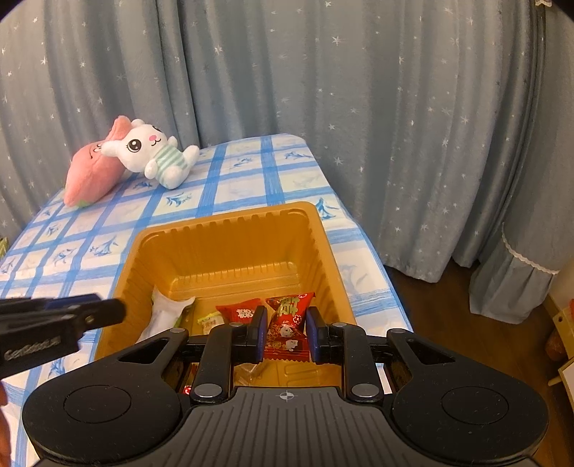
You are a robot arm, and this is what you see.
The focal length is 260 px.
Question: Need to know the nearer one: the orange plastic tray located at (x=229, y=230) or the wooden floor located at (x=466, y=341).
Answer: the orange plastic tray

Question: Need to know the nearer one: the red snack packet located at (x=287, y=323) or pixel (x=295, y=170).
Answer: the red snack packet located at (x=287, y=323)

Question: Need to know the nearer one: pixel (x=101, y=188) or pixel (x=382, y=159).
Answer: pixel (x=101, y=188)

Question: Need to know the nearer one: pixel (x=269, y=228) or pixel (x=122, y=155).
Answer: pixel (x=269, y=228)

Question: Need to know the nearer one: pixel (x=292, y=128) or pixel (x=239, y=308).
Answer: pixel (x=239, y=308)

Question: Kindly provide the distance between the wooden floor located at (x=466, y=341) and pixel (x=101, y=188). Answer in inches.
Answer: 54.2 inches

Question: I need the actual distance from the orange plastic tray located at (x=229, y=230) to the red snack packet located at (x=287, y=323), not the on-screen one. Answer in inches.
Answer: 7.2 inches

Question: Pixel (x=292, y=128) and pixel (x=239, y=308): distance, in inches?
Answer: 24.6 inches

